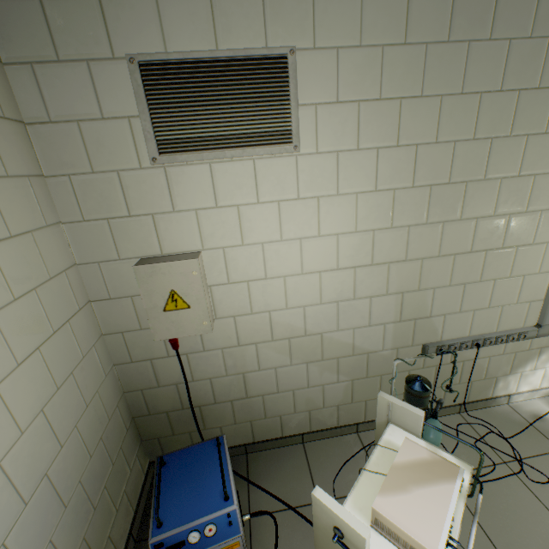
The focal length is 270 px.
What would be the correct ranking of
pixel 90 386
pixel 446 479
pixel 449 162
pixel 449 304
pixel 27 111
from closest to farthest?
pixel 446 479 → pixel 27 111 → pixel 90 386 → pixel 449 162 → pixel 449 304

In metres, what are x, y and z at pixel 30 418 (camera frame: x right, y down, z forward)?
(-1.06, 0.62, 1.19)

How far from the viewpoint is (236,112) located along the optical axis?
1474mm

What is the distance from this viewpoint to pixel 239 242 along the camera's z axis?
1.74 metres

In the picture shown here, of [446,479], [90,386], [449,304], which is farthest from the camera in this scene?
[449,304]

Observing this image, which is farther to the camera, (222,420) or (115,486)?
(222,420)

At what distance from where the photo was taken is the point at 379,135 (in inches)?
64.1

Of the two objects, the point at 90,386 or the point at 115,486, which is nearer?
the point at 90,386

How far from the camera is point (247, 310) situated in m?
1.92

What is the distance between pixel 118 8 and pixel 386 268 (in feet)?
6.71

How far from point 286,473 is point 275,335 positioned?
1.17 meters

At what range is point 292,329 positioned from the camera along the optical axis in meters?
2.03

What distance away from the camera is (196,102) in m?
1.43

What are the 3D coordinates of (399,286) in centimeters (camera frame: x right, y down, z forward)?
(92, 9, 202)

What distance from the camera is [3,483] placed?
104 cm

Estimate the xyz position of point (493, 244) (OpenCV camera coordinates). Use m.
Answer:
(1.60, -0.22, 2.00)

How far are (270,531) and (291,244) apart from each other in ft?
6.41

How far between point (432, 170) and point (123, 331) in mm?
2278

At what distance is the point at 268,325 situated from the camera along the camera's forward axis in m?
1.99

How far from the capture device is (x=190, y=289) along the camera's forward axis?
5.39 feet

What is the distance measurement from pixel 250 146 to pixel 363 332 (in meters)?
1.54

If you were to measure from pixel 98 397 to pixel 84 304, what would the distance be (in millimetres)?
580

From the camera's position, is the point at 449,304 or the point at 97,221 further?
the point at 449,304
